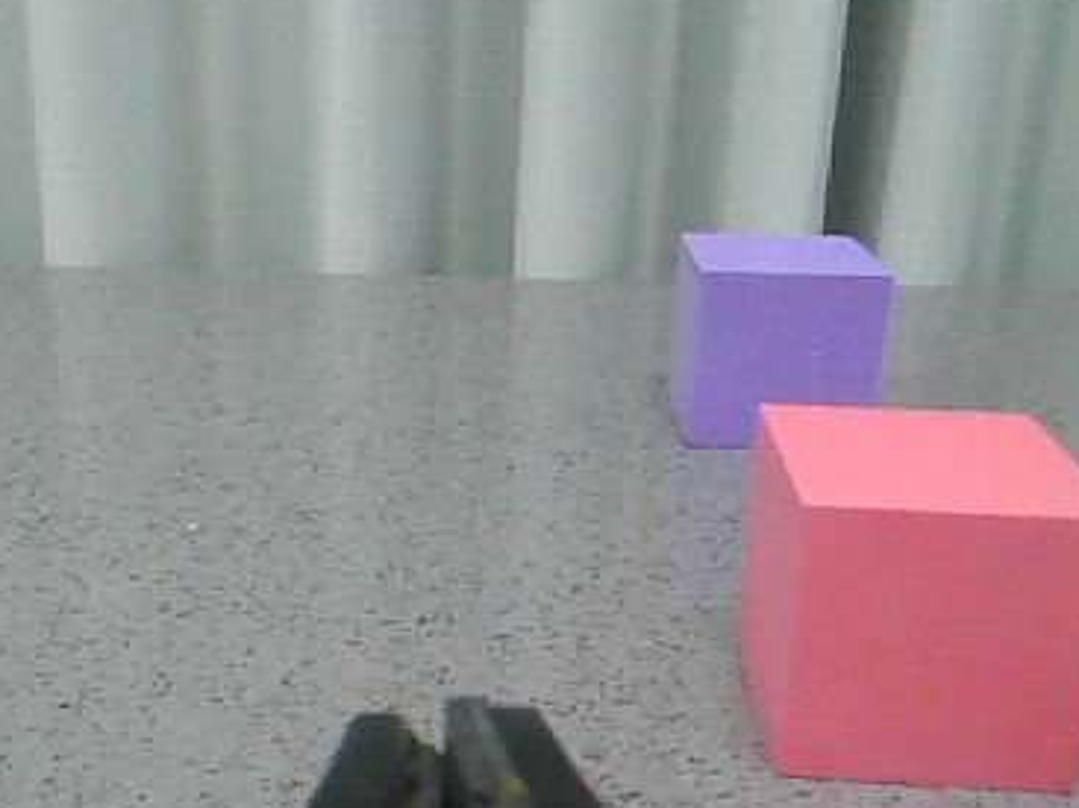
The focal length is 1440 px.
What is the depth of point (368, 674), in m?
0.328
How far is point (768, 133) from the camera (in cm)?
67.0
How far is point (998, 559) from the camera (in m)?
0.271
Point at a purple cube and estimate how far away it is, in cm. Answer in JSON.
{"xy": [783, 315], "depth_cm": 45.5}
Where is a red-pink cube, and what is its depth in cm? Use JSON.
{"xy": [936, 550], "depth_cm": 27.1}
